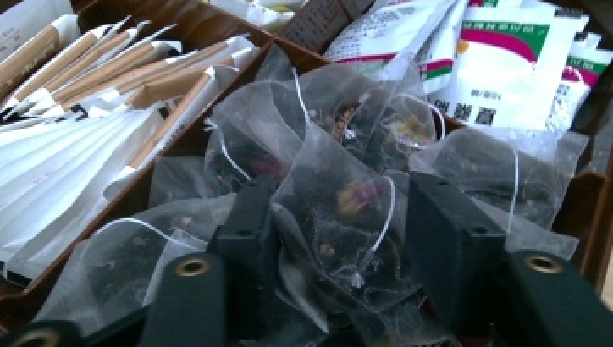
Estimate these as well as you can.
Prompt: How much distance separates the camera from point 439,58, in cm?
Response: ~14.5 cm

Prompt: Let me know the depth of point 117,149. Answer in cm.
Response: ~12.0 cm

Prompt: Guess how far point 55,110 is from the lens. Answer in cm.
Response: ~14.1 cm

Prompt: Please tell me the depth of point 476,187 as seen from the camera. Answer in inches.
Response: ~4.5 in

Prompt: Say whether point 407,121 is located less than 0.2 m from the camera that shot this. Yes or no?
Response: Yes

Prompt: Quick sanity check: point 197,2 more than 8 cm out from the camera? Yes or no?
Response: Yes

